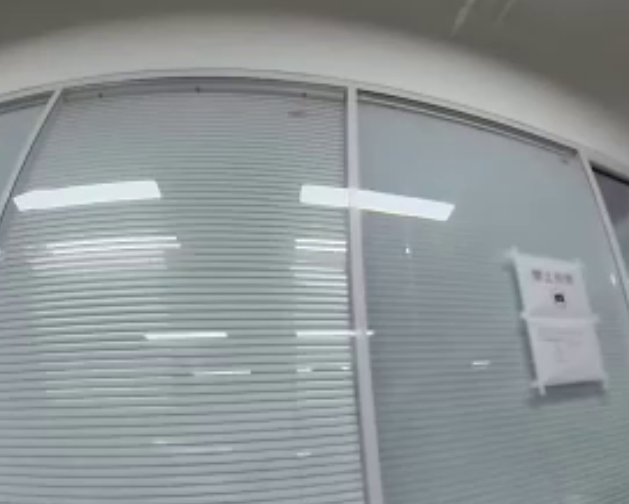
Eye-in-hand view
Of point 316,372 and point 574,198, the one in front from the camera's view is point 316,372.
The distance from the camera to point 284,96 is 1305 mm.
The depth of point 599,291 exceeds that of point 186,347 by 171 mm.
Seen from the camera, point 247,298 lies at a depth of 902 mm.
